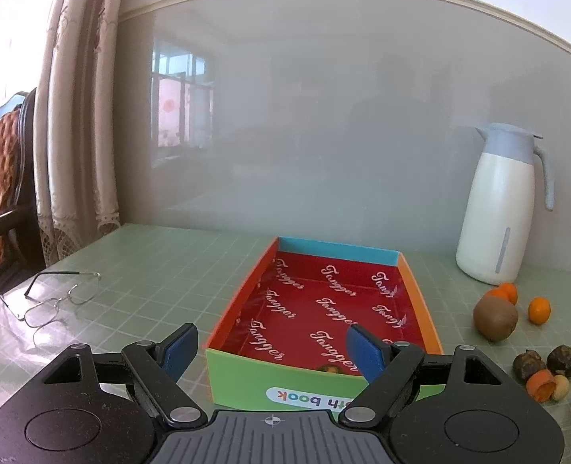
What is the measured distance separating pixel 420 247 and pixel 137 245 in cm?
54.4

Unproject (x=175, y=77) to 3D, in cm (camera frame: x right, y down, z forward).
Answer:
(-23.6, -34.3, 56.0)

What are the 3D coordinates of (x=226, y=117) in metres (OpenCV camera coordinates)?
(-0.117, -0.233, 0.565)

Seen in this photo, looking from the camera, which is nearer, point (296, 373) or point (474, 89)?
point (296, 373)

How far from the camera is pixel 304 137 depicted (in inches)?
21.59

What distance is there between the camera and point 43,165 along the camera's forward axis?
1.614ft

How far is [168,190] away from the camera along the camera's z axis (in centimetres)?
63.4

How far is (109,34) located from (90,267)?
527 millimetres

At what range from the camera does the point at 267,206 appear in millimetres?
599

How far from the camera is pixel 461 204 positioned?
515 millimetres

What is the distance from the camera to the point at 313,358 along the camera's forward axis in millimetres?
258

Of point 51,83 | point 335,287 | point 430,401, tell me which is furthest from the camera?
point 51,83

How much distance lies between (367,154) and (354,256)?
0.777 feet

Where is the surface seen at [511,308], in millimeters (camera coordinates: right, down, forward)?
(268, 83, 268)

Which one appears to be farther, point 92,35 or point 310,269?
point 92,35

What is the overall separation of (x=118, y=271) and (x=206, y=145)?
319 mm

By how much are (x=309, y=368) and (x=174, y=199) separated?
515 mm

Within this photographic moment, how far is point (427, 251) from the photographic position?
0.551m

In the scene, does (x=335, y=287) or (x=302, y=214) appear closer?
(x=335, y=287)

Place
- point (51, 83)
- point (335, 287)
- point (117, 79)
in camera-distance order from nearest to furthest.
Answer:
point (335, 287), point (51, 83), point (117, 79)

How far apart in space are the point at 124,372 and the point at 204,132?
1.887 feet

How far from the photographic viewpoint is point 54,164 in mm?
493

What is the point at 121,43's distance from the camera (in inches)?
21.81
